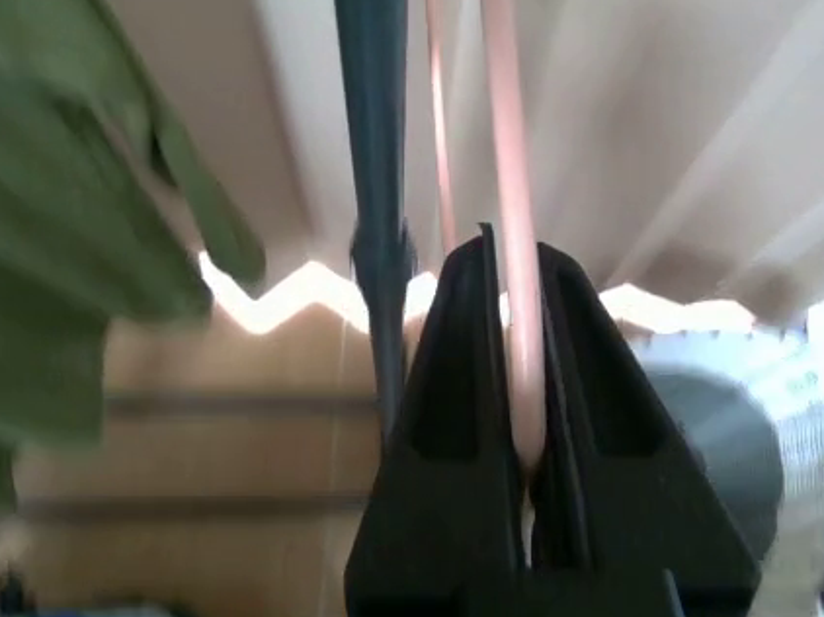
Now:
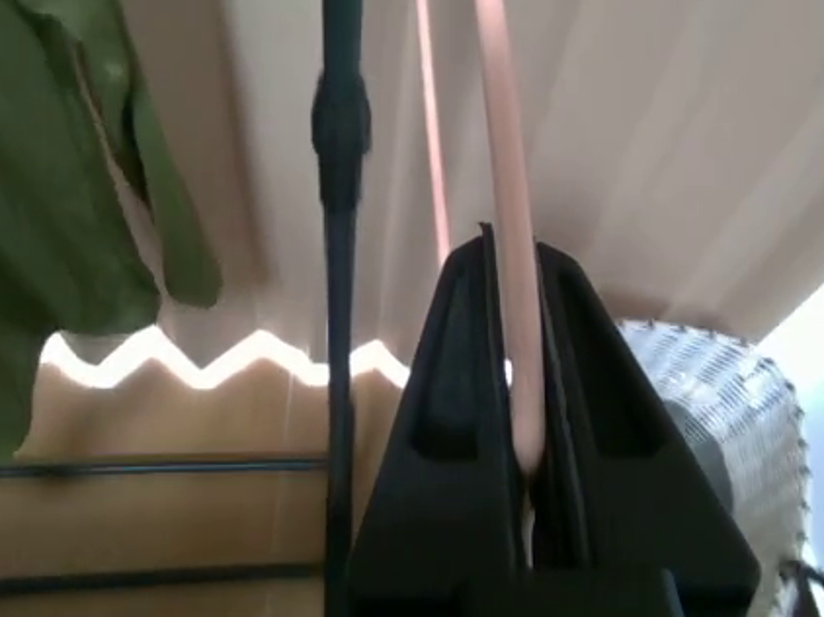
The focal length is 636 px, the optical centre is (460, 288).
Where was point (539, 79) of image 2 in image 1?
[620, 43]
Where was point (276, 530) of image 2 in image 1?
[335, 467]
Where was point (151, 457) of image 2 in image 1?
[216, 396]
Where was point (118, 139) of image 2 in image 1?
[151, 167]
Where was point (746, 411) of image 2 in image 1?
[814, 404]
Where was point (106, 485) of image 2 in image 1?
[176, 421]
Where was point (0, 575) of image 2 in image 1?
[91, 500]
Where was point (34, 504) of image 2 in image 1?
[113, 438]
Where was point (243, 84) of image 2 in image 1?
[283, 59]
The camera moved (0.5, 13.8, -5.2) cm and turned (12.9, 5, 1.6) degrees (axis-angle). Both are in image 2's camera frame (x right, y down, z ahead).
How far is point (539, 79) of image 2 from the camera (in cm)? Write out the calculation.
Match in image 1: (620, 43)
Lens distortion: small
With the camera's turn undone = (620, 43) rotated by (-12.9, -5, -1.6) degrees = (550, 196)
Disparity in y = 196 - 79 = 117 px
Pixels from centre = 196 - 288 = -92 px
Depth = (focal length * move down - pixels from centre * move ahead) / disparity = (636 * 13.8 - (-92) * (-5.2)) / 117 = (8776.8 - 478.4) / 117 = 8298.4 / 117 = 70.9 cm
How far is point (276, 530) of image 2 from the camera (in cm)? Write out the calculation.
Match in image 1: (335, 467)
Lens distortion: small
With the camera's turn undone = (335, 467) rotated by (-12.9, -5, -1.6) degrees = (268, 646)
Disparity in y = 646 - 530 = 116 px
Pixels from centre = 646 - 288 = 358 px
Depth = (focal length * move down - pixels from centre * move ahead) / disparity = (636 * 13.8 - 358 * (-5.2)) / 116 = (8776.8 - (-1861.6)) / 116 = 10638.4 / 116 = 91.7 cm
